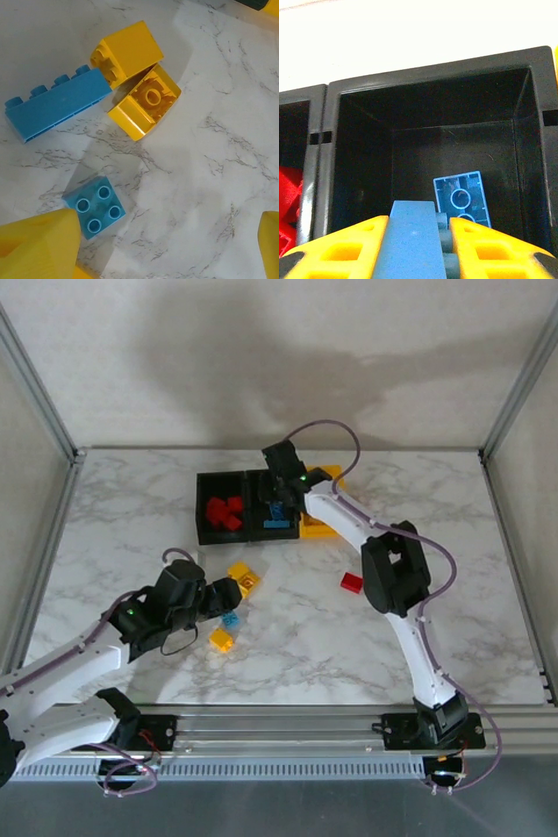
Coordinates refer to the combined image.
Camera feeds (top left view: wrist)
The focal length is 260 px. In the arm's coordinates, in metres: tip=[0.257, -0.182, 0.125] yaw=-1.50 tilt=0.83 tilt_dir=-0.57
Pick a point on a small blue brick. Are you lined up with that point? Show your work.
Small blue brick: at (94, 207)
Spot straight below the gripper: (93, 199)
Error right in the image ~ 0.003 m
Error up in the image ~ -0.005 m
Image right, in the arm's axes = (cos(yaw), sin(yaw)) = (cos(-1.50), sin(-1.50)) = (0.071, -0.997)
Image up, in the arm's axes = (-sin(yaw), cos(yaw)) = (0.997, 0.071)
Move = error right * image right + error up * image up = 0.003 * (0.071, -0.997) + (-0.005) * (0.997, 0.071) = (-0.005, -0.003) m
New position = tip + move = (0.257, -0.182) + (-0.005, -0.003) = (0.252, -0.185) m
Length of the move = sqrt((-0.005)**2 + (-0.003)**2) = 0.006 m
Lined up (within 0.02 m)? 0.006 < 0.02, so yes
